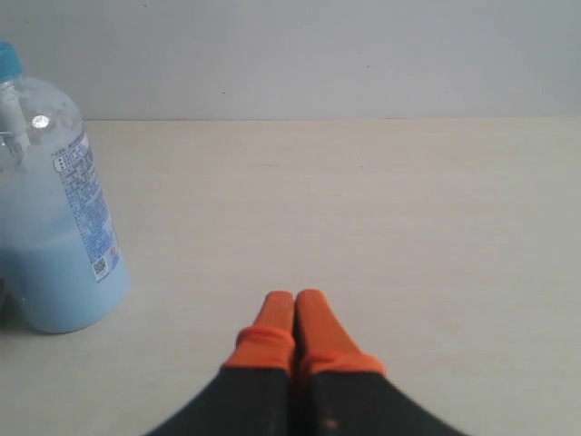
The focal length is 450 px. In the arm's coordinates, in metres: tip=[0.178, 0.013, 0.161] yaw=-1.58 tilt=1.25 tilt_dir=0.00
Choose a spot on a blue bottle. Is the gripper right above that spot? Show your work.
Blue bottle: pixel (54, 227)
Where the gripper would land: below the picture
Gap right in the picture ≈ -0.162 m
Gap up in the picture ≈ 0.160 m
Picture right, in the arm's axes = (cos(yaw), sin(yaw)) = (cos(-1.58), sin(-1.58)) = (-0.009, -1.000)
Picture up, in the arm's axes = (-sin(yaw), cos(yaw)) = (1.000, -0.009)
Move = gap right × picture right + gap up × picture up = -0.162 × (-0.009, -1.000) + 0.160 × (1.000, -0.009) = (0.161, 0.161) m
Goal = tip + move = (0.178, 0.013) + (0.161, 0.161) = (0.339, 0.174) m
Distance to move = √(0.161² + 0.161²) = 0.228 m
Lined up (within 0.02 m)? 0.228 ≥ 0.02, so no
